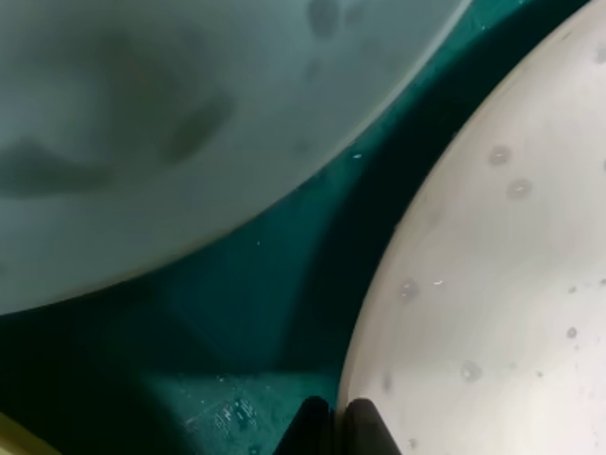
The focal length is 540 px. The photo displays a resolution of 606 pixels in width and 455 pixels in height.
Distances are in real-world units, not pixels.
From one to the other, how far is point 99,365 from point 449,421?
7.1 centimetres

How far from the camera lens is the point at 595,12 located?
0.095 m

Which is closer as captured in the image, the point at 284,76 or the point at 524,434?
the point at 284,76

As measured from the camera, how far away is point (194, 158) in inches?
3.56

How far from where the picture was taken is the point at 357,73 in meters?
0.083

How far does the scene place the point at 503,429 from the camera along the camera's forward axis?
4.44 inches

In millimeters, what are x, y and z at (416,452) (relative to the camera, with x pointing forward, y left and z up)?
(109, -24, -47)

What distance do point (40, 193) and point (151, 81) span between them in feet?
0.085

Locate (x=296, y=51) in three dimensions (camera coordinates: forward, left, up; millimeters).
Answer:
(89, 1, 29)

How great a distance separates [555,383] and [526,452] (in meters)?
0.017

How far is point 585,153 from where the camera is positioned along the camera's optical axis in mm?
102

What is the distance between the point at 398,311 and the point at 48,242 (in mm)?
62

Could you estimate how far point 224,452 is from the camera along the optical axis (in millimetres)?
110

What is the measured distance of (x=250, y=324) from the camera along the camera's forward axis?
105 millimetres

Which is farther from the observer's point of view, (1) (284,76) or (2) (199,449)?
(2) (199,449)

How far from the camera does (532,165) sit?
10.1 cm

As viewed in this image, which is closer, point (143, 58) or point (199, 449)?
point (143, 58)

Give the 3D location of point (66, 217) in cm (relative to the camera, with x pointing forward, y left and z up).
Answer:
(8.8, 3.8, 0.2)

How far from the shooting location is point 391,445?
0.244 feet

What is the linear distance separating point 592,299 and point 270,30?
3.37 inches

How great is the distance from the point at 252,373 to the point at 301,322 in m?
0.014
